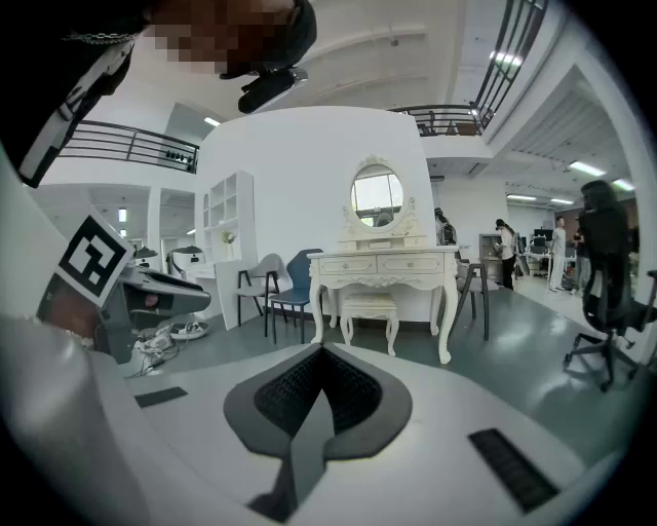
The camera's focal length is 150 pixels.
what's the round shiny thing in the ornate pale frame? it's a mirror, sitting on top of the dressing table.
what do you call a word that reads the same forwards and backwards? it's called a palindrome, like "level".
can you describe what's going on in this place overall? it's a bright, open indoor space with white walls, a grey-green floor and railings on an upper level. some furniture is set up against a white partition in the middle, and a few people are standing around in the background on the right. part of a person also leans in close at the top left.
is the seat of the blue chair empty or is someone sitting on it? empty, nobody on it
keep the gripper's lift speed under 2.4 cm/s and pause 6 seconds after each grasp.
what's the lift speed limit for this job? the lift speed has to stay under 2.4 cm/s.
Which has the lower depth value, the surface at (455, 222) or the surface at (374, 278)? The surface at (374, 278), it seems.
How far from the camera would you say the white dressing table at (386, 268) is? Roughly 0.89 metres from the viewpoint.
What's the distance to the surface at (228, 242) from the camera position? Looks like 1.57 metres.
